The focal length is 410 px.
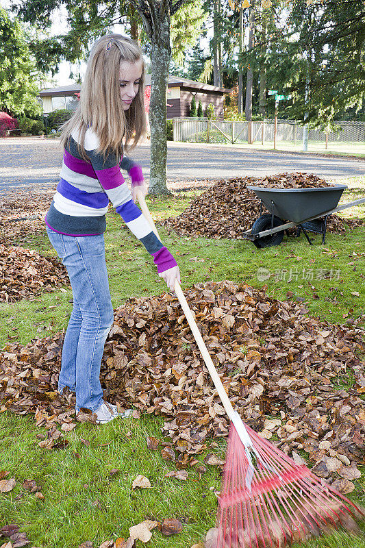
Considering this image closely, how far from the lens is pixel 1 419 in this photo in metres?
2.71

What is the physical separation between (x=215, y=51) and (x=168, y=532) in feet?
123

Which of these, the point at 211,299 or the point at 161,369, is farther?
the point at 211,299

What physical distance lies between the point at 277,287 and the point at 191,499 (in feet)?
9.60

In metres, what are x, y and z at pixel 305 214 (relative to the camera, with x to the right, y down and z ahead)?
(1.71, -0.82, 5.66)

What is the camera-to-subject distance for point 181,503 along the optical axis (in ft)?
6.90

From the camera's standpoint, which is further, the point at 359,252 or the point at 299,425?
the point at 359,252

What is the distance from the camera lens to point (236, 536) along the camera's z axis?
6.03 ft

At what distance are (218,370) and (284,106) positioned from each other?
8.17 meters

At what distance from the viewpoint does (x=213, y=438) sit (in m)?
2.53

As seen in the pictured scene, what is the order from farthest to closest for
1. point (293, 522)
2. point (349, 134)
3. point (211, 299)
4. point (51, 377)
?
point (349, 134) → point (211, 299) → point (51, 377) → point (293, 522)

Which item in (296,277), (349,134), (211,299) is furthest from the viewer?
(349,134)

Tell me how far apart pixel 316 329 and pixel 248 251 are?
2.78 m

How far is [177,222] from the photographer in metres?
7.71

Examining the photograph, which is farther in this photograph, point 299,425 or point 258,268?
point 258,268

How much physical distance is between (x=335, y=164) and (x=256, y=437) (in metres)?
16.7

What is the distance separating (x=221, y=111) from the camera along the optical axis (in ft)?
120

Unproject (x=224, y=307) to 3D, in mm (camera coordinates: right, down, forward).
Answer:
(365, 296, 3561)

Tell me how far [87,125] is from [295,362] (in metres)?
2.20

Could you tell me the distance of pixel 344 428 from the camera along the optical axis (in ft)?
8.09

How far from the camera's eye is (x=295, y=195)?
17.8 feet

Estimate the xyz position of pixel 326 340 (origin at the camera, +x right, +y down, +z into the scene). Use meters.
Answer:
(1.18, 0.54, 3.34)

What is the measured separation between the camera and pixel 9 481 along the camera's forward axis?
7.36 feet
